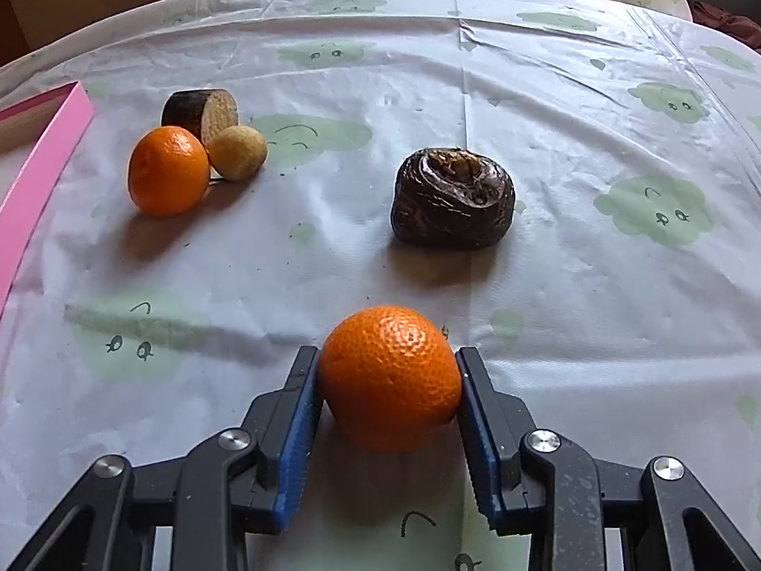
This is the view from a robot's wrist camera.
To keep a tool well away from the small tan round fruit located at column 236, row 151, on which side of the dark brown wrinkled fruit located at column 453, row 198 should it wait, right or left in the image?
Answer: Right.
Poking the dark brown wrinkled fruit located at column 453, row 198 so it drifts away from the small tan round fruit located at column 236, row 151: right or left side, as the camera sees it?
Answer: Left.
